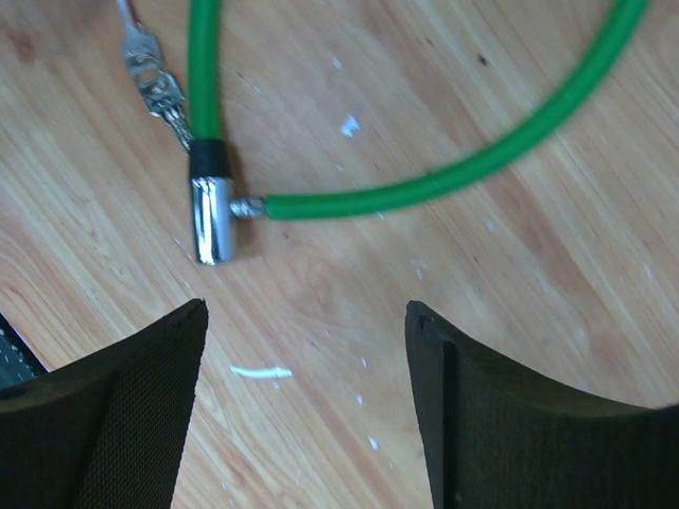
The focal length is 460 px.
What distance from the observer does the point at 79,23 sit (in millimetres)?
221

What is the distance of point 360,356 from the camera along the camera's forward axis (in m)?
0.24

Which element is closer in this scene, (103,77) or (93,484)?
(93,484)

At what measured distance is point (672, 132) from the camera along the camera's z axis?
0.20 m

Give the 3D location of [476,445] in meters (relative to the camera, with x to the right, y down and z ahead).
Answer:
(0.023, 0.033, 0.079)

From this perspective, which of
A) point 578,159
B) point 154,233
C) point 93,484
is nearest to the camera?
point 93,484

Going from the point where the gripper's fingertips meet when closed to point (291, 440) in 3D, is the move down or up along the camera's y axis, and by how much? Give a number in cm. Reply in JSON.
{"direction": "down", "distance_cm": 8.4}

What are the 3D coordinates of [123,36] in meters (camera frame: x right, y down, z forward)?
(-0.107, -0.108, 0.219)

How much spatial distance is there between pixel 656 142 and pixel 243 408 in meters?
0.24

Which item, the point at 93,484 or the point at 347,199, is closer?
the point at 93,484

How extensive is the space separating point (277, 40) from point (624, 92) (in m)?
0.16

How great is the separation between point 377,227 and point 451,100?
67 mm

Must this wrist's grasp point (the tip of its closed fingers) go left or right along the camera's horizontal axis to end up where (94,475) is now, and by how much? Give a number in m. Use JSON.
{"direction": "left", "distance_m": 0.030}

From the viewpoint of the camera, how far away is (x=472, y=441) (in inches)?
3.19

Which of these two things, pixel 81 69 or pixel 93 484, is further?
pixel 81 69

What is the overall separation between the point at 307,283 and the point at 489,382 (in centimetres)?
15.8

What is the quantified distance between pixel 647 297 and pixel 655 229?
0.105 feet

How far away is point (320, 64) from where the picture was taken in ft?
0.69

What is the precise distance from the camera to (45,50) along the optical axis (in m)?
0.23

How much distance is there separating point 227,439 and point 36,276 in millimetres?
142

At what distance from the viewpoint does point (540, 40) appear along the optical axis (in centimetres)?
19.9

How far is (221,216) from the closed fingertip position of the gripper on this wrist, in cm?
8.1

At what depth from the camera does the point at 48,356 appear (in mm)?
260

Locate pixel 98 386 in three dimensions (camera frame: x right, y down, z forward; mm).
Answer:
(-42, 23, 77)

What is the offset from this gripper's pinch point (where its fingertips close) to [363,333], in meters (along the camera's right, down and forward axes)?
(0.023, 0.022, 0.086)

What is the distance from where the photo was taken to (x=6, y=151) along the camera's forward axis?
0.781ft

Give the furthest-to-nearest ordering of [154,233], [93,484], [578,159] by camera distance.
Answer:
1. [154,233]
2. [578,159]
3. [93,484]
